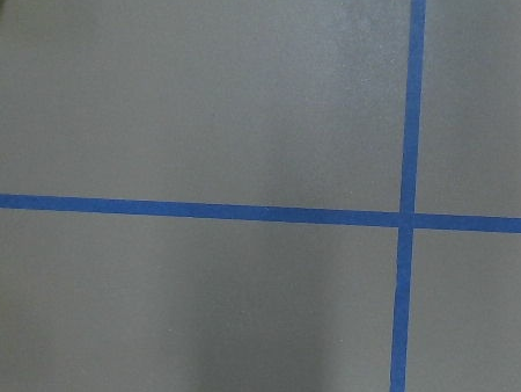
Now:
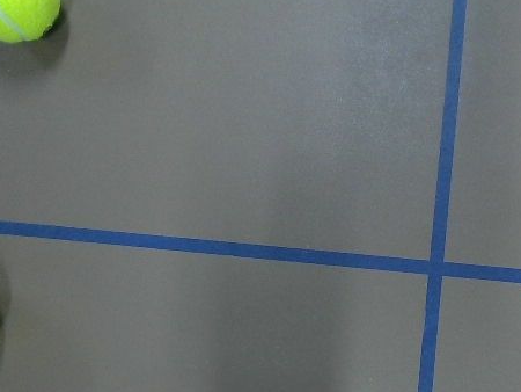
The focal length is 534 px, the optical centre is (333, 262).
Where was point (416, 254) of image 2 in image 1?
[385, 206]
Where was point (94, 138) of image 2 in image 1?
[39, 100]
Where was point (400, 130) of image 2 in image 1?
[363, 74]
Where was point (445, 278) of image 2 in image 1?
[416, 231]
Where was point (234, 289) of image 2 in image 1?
[195, 252]
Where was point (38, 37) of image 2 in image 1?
out of view
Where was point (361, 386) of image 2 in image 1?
[333, 348]
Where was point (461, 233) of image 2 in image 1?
[432, 182]
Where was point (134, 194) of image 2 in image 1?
[85, 157]
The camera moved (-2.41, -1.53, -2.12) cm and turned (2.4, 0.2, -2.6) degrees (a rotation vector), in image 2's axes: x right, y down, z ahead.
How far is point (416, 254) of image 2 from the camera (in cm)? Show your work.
Match in image 1: (385, 206)
Lens distortion: small
Without the rotation = (385, 206) rotated by (-2.4, -0.2, 2.6) degrees = (385, 231)
Shift in x = 385 - 416 = -31 px
Pixels from centre = 385 - 333 = 52 px
Depth = (focal length × move right - pixels from centre × move ahead) / shift = (534 × (-2.41) - 52 × (-2.12)) / (-31) = (-1286.94 - (-110.24)) / (-31) = -1176.7 / (-31) = 38.0 cm
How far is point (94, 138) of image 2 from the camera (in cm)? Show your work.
Match in image 1: (39, 100)
Lens distortion: small
Without the rotation = (39, 100) rotated by (-2.4, -0.2, 2.6) degrees = (47, 111)
Shift in x = 47 - 94 = -47 px
Pixels from centre = 47 - 333 = -286 px
Depth = (focal length × move right - pixels from centre × move ahead) / shift = (534 × (-2.41) - (-286) × (-2.12)) / (-47) = (-1286.94 - 606.32) / (-47) = -1893.26 / (-47) = 40.3 cm
